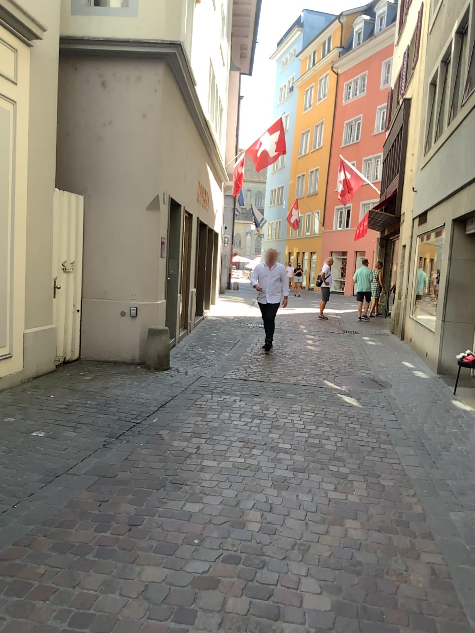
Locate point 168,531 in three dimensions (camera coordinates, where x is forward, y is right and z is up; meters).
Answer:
(2.72, -0.36, -1.12)

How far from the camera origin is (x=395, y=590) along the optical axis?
2.35 metres

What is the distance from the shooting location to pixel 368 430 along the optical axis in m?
4.73

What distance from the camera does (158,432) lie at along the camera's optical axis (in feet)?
14.1

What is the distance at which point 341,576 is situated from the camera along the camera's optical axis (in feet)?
7.97

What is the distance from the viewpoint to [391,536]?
112 inches

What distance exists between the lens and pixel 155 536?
2662mm

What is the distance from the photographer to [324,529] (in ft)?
9.39

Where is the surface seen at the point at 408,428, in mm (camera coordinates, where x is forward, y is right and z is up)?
(4891, 1576, -1051)

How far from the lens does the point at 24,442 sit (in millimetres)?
3891

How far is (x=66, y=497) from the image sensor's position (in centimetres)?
308

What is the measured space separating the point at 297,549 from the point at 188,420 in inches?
85.7

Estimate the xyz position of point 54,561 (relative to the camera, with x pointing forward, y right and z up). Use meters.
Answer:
(2.41, -0.84, -1.13)

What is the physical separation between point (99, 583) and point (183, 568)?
37 cm
